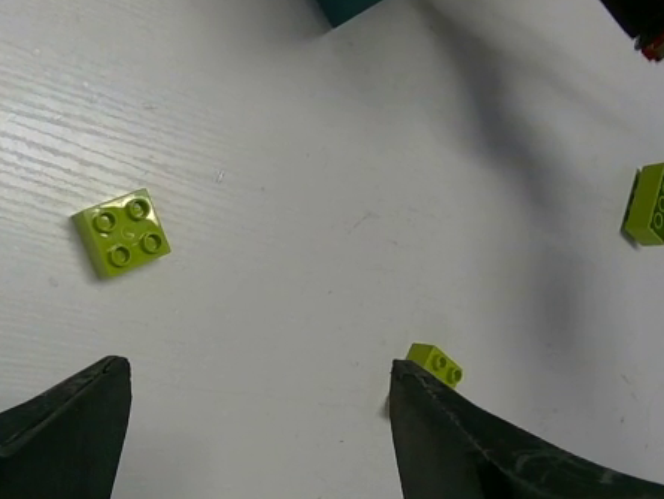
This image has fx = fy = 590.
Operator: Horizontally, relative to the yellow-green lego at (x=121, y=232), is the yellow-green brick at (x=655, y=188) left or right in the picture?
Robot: right
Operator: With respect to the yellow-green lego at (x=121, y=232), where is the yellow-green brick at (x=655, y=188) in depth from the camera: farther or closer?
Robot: farther
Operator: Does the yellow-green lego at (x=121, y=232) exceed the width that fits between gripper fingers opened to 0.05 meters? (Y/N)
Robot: N
